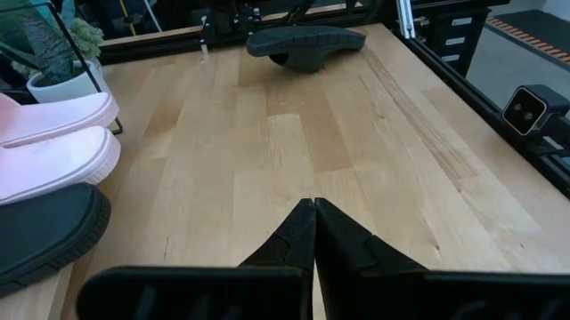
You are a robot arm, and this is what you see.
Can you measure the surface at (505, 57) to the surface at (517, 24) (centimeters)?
81
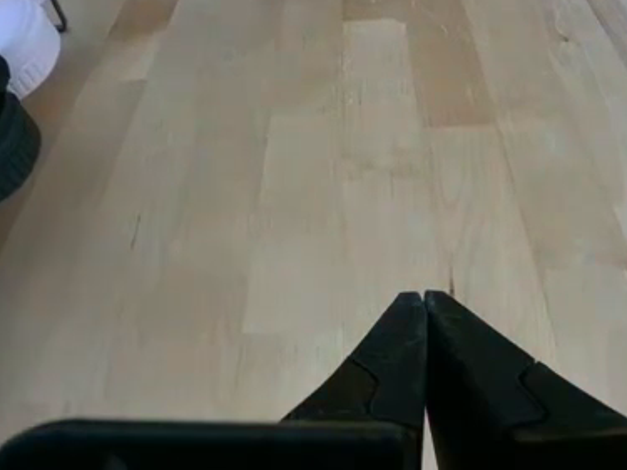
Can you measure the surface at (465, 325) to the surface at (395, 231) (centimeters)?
19
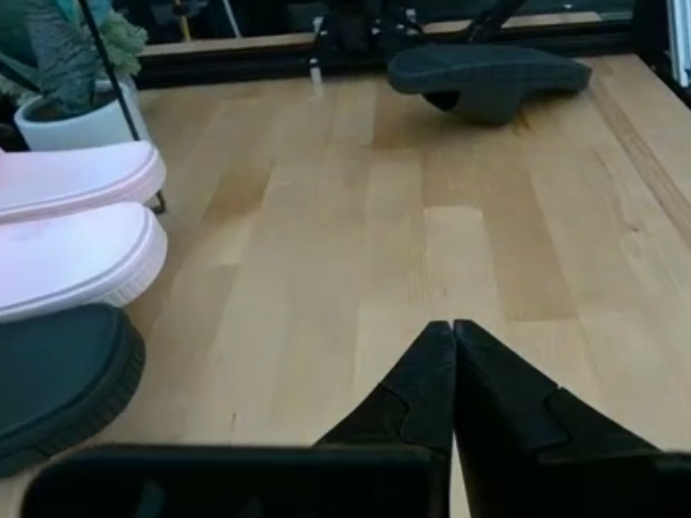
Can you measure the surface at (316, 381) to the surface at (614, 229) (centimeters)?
25
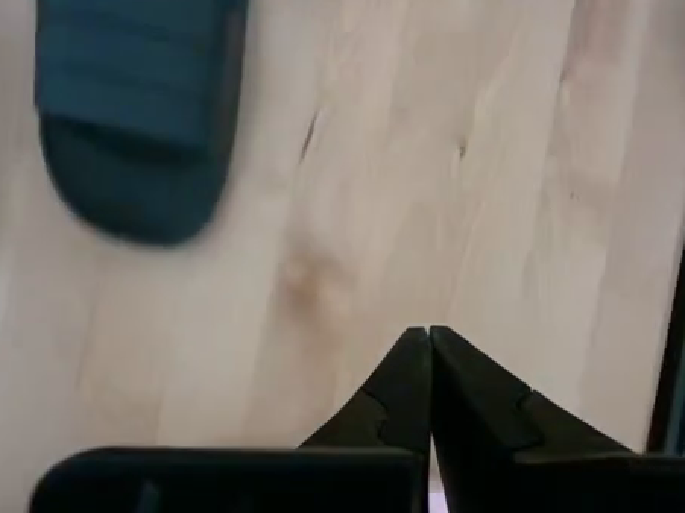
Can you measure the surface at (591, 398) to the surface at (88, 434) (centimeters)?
28
